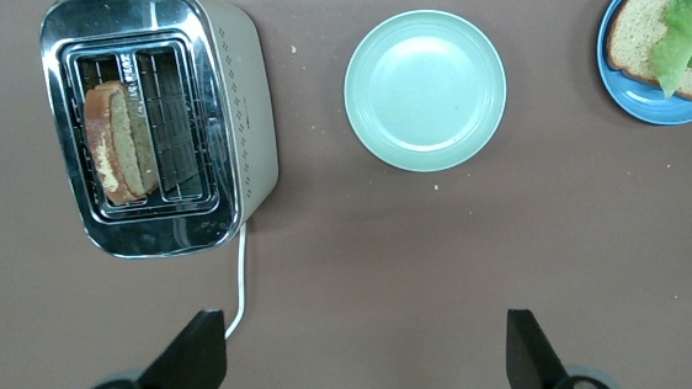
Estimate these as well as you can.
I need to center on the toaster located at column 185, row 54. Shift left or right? left
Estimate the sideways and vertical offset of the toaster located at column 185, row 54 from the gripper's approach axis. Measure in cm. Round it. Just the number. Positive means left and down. 18, -11
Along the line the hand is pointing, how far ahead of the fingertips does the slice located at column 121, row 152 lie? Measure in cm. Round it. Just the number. 24
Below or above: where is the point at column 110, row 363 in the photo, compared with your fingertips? below
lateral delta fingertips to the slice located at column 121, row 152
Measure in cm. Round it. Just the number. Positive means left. 22
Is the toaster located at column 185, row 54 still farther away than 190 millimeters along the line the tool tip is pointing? yes
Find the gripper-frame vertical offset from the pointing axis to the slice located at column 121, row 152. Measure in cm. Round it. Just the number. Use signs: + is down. -3
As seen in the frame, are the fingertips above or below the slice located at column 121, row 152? below
